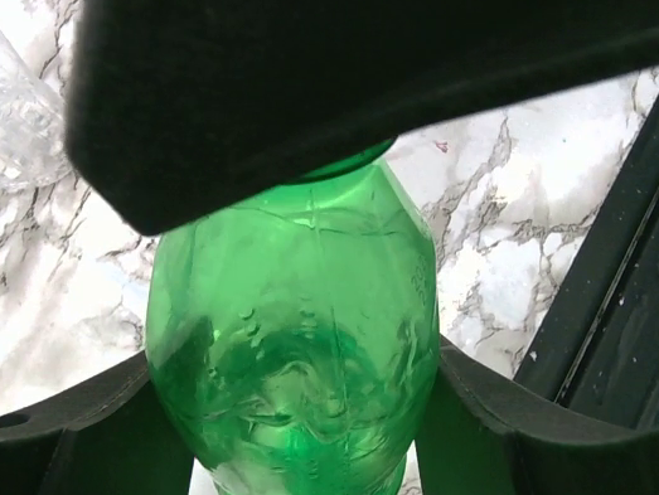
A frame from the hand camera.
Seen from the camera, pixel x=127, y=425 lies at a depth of 85 mm.
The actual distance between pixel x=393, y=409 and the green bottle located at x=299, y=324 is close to 27 mm.
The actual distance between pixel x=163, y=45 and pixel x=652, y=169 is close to 374 mm.
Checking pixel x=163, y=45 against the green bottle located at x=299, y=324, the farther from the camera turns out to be the green bottle located at x=299, y=324.
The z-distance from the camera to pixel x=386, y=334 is 86 mm.
